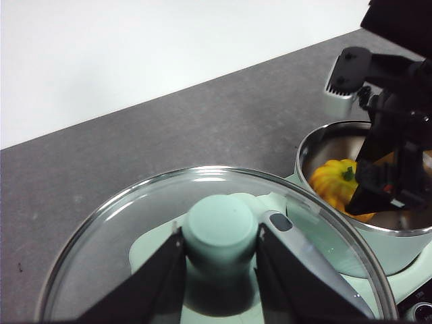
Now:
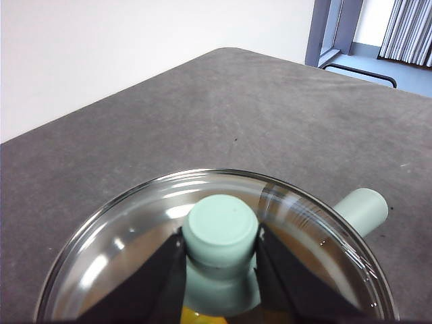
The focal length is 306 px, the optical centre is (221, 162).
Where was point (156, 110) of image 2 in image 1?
[317, 71]
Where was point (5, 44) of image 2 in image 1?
[232, 10]
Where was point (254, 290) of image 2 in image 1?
moved
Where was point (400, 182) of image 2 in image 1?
out of view
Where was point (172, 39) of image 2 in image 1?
[341, 12]
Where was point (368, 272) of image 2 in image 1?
moved
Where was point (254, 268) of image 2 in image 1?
on the gripper
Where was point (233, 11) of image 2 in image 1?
out of view
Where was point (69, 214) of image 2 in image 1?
[257, 131]
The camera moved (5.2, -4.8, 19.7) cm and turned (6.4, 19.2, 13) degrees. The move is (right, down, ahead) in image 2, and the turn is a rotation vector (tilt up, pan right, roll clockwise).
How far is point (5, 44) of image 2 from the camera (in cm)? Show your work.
Match in image 1: (232, 10)
Lens distortion: small
Without the rotation = (232, 10) rotated by (-6.4, -19.2, -13) degrees = (97, 56)
Shift in x = 97 − 5 = 92 px
Pixels from centre = 97 − 221 = -124 px
Depth = (focal length × move right − pixels from centre × move ahead) ÷ shift = (306 × 5.2 − (-124) × 19.7) ÷ 92 = (1591.2 − (-2442.8)) ÷ 92 = 4034 ÷ 92 = 43.8 cm
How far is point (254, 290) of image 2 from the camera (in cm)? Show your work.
Match in image 1: it moved, so can't triangulate
Estimated depth ≈ 12.1 cm
